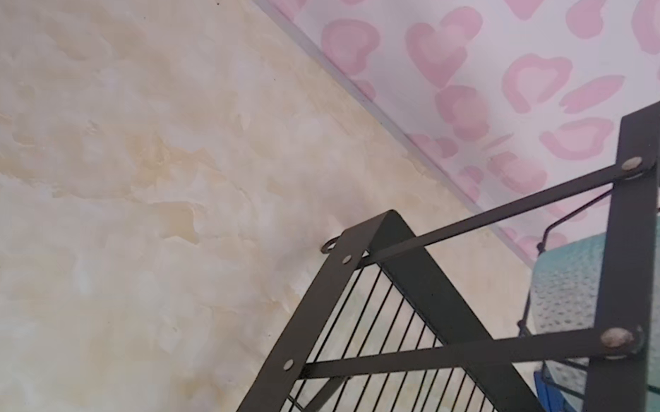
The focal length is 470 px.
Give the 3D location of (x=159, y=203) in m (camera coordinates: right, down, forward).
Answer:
(-0.123, -0.001, 0.332)

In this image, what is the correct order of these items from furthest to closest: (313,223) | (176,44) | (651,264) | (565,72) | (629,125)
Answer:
(565,72) > (313,223) > (176,44) > (629,125) > (651,264)

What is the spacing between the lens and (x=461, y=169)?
0.614 meters

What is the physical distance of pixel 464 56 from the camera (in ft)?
1.655

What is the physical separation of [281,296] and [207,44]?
203 mm

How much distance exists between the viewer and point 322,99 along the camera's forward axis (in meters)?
0.482

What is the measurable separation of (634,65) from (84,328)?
50.5 cm

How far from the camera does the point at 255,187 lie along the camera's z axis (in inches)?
15.53

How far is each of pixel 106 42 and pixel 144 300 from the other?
0.576 ft

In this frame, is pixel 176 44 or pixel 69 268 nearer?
pixel 69 268

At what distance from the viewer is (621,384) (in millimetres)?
155

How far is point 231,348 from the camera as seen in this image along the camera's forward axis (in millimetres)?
332

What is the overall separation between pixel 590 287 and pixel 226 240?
244mm

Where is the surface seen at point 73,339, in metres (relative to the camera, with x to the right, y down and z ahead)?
(-0.156, 0.075, 0.265)

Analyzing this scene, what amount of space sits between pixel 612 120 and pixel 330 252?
0.331 meters

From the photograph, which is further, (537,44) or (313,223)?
(537,44)

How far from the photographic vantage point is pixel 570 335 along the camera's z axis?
0.177 m

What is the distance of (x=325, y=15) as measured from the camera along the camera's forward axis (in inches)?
19.76

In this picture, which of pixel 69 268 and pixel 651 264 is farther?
pixel 69 268

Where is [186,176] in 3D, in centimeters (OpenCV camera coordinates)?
(-10.9, -1.9, 35.4)

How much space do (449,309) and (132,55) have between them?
12.75 inches

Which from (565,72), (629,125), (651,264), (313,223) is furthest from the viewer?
(565,72)

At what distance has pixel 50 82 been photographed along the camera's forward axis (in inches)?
12.18
